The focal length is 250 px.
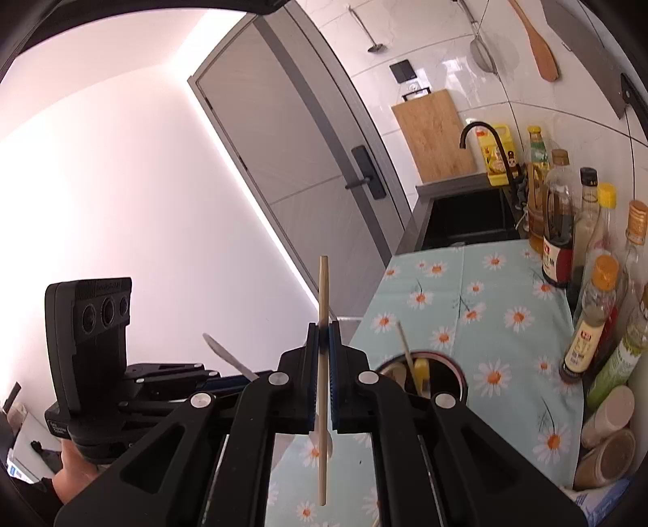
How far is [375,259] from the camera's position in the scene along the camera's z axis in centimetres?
145.8

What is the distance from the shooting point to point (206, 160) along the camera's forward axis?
4.453ft

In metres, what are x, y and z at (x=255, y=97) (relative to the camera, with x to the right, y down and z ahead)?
(-0.367, -0.948, 1.100)

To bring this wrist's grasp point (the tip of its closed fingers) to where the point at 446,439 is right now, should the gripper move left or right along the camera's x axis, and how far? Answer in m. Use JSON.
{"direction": "right", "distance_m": 0.033}

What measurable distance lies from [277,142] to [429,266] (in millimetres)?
1082

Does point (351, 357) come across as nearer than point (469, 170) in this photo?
Yes

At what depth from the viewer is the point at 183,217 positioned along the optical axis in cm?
125.8

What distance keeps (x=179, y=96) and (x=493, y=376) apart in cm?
200.1

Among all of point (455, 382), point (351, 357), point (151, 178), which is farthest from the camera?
point (151, 178)

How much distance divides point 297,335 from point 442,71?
6.113ft

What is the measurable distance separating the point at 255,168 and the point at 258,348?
1.170 m

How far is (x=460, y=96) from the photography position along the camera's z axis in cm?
68.3

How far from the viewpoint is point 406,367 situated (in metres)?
0.244

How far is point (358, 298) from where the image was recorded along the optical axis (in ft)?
5.720

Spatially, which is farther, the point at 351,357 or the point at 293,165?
the point at 293,165

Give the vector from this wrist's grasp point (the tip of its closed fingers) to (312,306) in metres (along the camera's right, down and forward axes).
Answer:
(-0.076, 0.268, 1.860)

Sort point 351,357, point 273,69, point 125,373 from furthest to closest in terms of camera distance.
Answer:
point 273,69
point 125,373
point 351,357

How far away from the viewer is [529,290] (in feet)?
1.220

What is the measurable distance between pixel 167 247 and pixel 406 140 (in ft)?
4.286

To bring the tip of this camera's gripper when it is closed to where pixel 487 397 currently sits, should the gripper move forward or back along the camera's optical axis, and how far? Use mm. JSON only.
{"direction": "forward", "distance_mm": 146}

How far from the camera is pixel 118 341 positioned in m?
0.131

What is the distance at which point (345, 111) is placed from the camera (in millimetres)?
975

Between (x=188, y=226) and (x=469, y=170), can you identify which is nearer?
(x=469, y=170)

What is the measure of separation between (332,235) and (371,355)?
1.101 m

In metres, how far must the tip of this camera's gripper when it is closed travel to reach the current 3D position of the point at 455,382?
0.163

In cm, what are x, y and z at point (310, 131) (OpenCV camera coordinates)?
(-6.0, -69.8, 112.7)

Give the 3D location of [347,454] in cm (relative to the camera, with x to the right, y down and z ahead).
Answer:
(4.1, 29.3, 31.1)
